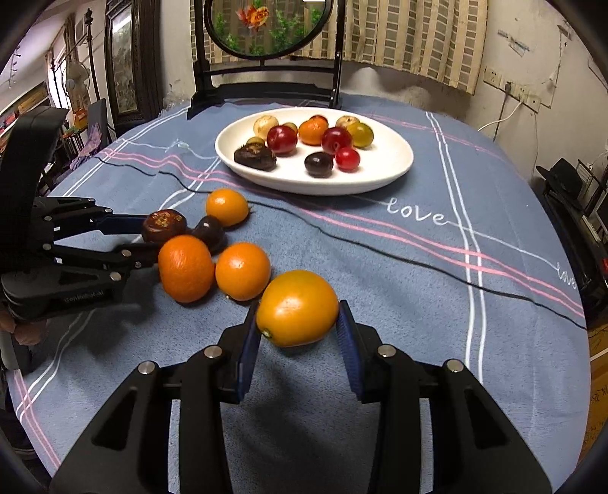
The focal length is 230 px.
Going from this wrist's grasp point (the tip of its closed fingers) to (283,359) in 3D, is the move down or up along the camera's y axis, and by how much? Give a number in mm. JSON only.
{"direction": "down", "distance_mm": 31}

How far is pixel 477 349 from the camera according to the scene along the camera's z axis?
0.405 ft

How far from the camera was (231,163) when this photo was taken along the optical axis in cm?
21.5

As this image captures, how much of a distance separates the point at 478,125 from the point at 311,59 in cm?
81.7

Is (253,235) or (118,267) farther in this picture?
(253,235)

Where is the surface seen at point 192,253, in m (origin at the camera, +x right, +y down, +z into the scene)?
(-0.070, 0.004, 0.141)

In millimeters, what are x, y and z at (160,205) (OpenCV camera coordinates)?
(-154, -47, 221)

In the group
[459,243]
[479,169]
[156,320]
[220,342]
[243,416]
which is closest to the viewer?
[220,342]

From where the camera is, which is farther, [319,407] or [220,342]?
[319,407]

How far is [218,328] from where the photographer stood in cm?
14.2

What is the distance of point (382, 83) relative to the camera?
0.82m

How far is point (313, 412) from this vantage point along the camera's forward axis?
0.11 metres

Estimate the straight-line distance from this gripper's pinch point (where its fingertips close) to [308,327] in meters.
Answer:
0.03

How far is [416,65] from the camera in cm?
66.2

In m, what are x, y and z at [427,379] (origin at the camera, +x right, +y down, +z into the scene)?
(0.043, 0.045, 0.062)

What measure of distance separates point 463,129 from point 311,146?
1.383 feet

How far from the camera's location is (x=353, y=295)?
0.16 metres

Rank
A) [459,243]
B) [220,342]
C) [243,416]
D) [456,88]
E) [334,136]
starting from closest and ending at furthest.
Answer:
[220,342] < [243,416] < [459,243] < [334,136] < [456,88]

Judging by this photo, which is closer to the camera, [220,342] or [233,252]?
[220,342]

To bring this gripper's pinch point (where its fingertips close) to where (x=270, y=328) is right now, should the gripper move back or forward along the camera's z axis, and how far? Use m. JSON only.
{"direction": "back", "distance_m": 0.028}

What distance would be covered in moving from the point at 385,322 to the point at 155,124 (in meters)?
0.60

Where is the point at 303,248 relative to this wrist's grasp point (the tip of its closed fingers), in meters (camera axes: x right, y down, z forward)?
(0.001, -0.036, 0.053)

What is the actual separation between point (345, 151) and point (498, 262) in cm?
20.6

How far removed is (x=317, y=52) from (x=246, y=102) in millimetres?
514

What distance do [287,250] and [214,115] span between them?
42.7cm

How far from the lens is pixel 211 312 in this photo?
15.0 centimetres

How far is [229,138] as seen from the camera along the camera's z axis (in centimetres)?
28.6
